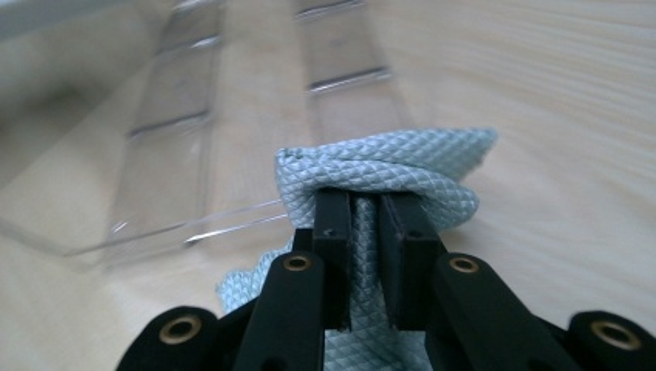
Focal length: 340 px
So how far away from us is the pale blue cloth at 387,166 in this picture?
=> Roughly 8.8 cm from the viewpoint.
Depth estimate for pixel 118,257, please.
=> Its depth is about 14.5 cm.
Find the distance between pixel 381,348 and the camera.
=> 8.2 cm, roughly.
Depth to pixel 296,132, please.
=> Maybe 16.9 cm.
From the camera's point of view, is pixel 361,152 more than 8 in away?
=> Nope
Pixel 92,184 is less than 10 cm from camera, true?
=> Nope
